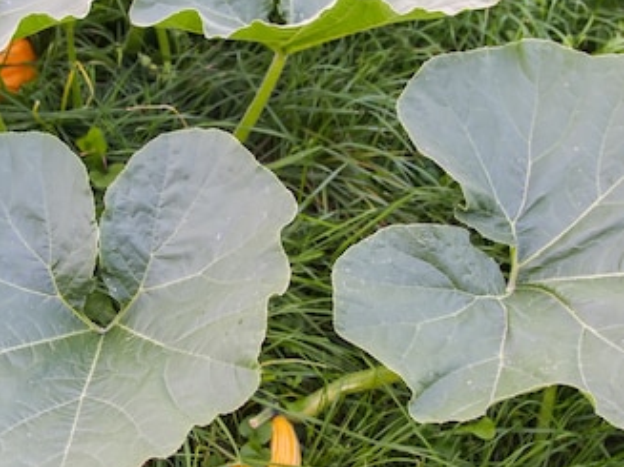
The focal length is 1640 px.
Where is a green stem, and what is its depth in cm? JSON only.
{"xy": [332, 393], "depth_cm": 146.1}
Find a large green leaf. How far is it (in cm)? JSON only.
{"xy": [37, 332], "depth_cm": 132.6}
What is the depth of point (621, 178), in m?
1.373
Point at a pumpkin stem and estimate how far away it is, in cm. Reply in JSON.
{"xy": [285, 452], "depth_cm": 141.6}
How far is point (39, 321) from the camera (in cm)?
133.3
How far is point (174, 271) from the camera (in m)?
1.340
